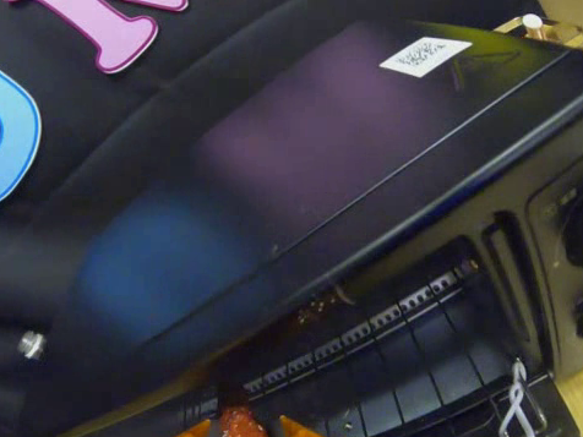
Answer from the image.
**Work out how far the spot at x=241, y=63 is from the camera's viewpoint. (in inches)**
About 21.3 in.

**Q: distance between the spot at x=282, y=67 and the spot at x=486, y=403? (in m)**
About 0.532 m.

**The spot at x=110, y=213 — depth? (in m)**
About 0.617 m.

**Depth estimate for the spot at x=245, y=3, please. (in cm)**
About 49.5 cm.

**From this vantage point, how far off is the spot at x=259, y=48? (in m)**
About 0.534 m.

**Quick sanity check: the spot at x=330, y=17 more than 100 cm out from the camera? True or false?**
False.

